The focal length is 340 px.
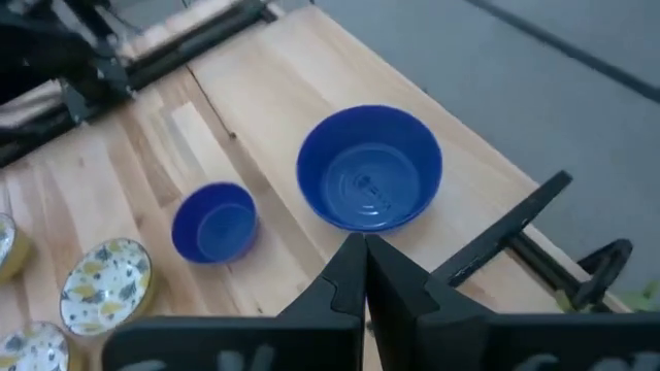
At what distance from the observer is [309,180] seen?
294 mm

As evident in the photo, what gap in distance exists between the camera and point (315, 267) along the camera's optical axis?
1.481 feet

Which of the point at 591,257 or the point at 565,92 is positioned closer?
the point at 591,257

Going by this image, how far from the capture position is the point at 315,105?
0.392 metres

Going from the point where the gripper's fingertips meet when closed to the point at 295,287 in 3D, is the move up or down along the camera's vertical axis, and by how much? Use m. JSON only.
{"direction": "down", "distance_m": 0.112}

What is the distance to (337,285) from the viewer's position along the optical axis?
7.0 cm

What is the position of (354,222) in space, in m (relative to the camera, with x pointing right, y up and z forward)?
(0.020, -0.029, 0.289)

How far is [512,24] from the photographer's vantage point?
1.914 meters

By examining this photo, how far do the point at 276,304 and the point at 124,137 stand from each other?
44.7cm

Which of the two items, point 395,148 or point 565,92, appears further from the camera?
point 565,92

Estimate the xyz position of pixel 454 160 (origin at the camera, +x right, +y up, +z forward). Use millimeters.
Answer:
(121, 27, 328)

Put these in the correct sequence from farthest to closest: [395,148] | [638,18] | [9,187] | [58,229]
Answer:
[638,18], [9,187], [58,229], [395,148]

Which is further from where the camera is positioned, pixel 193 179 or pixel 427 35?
pixel 427 35

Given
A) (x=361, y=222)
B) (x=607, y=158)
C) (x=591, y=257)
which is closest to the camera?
(x=361, y=222)

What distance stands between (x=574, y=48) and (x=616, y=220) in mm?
988

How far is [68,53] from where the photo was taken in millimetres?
545

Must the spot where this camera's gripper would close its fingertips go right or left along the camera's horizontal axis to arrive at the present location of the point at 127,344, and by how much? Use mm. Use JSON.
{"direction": "left", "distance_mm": 33}

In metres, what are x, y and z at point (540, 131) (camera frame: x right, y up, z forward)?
(0.964, 0.261, 1.521)

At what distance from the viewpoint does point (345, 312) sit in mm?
59

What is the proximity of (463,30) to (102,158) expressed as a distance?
2004 mm

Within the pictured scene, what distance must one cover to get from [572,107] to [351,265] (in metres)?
1.903

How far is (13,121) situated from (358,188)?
0.767 metres

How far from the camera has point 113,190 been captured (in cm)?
56.8

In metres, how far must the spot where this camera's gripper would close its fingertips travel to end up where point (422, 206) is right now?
0.154

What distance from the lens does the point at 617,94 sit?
1.554m

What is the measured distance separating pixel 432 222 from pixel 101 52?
2.294ft

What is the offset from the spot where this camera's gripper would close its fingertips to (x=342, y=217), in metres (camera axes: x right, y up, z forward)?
(0.000, -0.007, 0.180)
